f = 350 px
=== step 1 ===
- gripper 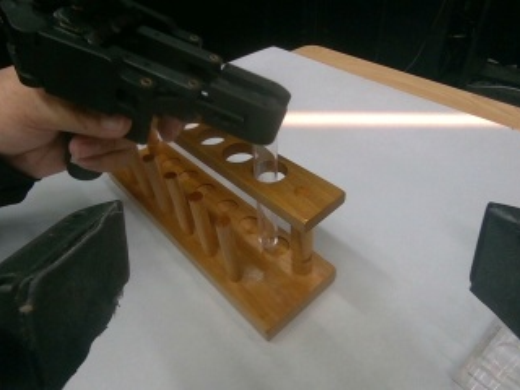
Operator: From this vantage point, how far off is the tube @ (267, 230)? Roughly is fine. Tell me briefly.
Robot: Close to 10in.
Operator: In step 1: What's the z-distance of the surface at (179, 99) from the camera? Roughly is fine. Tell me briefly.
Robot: Its depth is about 7in.
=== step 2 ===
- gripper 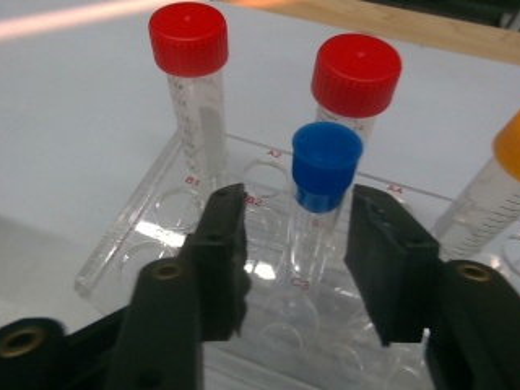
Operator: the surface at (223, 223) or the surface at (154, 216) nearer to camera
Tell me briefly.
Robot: The surface at (223, 223) is closest.
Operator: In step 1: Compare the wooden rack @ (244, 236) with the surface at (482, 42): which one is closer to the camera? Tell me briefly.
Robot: The wooden rack @ (244, 236) sits closer.
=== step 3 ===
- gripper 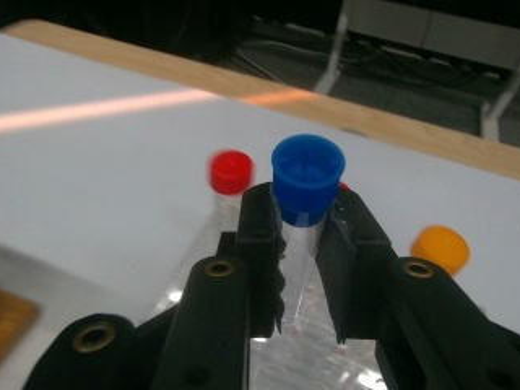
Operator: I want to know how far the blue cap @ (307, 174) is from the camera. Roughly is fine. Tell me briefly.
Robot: Roughly 3in.
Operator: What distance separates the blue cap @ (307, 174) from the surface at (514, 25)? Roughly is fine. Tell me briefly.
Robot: It comes to 85in.
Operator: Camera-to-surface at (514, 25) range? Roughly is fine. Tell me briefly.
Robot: Somewhere near 66in.
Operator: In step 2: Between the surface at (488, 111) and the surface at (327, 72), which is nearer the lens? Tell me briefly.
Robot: Going with the surface at (327, 72).
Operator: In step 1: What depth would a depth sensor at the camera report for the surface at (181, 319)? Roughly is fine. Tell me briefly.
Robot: Around 10in.
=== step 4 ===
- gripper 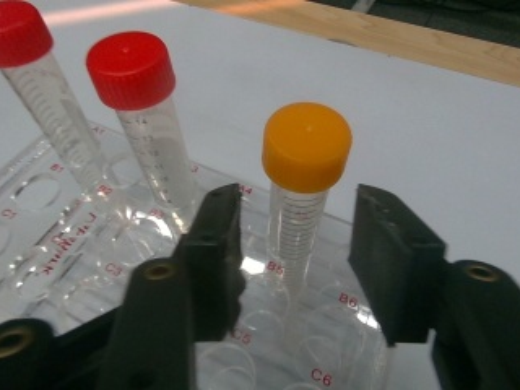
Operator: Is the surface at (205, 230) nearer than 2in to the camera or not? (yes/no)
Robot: No.
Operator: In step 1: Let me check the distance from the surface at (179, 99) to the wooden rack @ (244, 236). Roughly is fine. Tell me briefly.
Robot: Straight line: 5in.
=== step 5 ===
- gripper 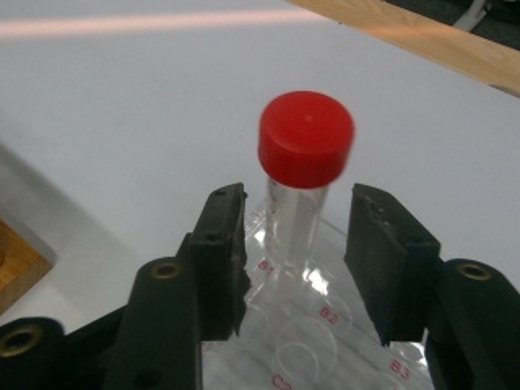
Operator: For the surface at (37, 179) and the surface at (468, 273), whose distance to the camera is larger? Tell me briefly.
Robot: That would be the surface at (37, 179).
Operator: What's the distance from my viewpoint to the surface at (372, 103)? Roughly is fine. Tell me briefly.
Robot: 10in, roughly.
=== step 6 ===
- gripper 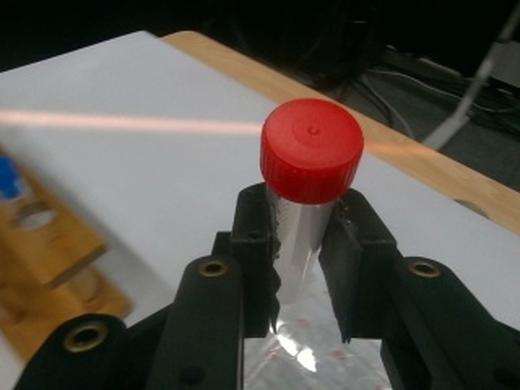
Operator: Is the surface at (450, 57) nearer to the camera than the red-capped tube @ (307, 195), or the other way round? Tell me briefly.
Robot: Should be the red-capped tube @ (307, 195).
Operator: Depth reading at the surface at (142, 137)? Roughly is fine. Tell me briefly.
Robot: 16in.
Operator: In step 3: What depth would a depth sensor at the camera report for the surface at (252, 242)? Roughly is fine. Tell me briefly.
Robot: Estimated at 3in.
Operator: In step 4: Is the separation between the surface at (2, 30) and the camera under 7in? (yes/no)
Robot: Yes.
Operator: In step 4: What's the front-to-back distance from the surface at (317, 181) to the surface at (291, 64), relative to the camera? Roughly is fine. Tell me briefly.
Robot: My estimate is 8in.
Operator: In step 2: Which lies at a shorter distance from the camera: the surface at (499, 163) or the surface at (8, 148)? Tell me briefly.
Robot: The surface at (499, 163), it seems.
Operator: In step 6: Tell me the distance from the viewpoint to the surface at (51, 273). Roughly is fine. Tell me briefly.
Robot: The depth is 7in.
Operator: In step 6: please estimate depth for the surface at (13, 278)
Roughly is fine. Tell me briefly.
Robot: 10in, roughly.
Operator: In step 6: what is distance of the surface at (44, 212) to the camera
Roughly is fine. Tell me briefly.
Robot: Looks like 8in.
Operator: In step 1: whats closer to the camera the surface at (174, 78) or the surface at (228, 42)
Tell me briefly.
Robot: The surface at (174, 78) is closer.
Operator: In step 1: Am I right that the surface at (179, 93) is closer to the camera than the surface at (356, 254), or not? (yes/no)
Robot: Yes.
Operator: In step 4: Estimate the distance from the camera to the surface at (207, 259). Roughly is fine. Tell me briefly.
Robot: It's 3in away.
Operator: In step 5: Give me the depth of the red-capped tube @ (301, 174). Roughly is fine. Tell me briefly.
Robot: That's 3in.
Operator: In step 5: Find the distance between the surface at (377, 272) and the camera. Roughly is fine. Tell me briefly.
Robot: 3in or so.
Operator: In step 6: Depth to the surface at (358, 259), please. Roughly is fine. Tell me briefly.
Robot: About 3in from the camera.
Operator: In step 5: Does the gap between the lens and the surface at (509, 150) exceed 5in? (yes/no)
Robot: Yes.
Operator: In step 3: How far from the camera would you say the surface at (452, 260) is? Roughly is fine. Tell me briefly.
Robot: Roughly 5in.
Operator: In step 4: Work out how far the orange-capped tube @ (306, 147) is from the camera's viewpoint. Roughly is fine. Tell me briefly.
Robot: It's about 3in away.
